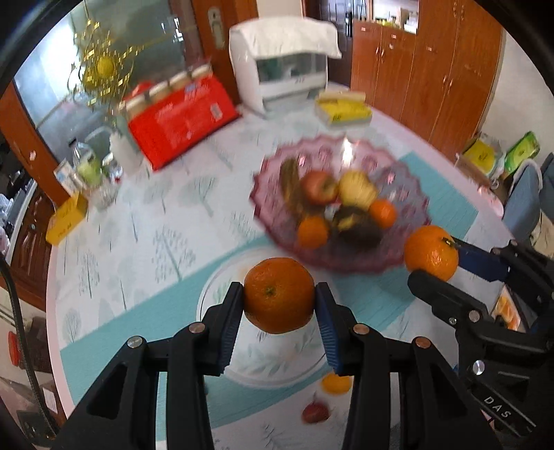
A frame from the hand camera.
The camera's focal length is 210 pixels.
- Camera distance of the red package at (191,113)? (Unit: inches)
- 17.7 in.
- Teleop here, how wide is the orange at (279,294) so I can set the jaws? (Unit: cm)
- 3.9 cm.
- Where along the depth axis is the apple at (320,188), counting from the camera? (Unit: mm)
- 317 mm.
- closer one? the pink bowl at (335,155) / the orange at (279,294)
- The orange.
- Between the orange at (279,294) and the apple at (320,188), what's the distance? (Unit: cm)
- 24.2 cm.
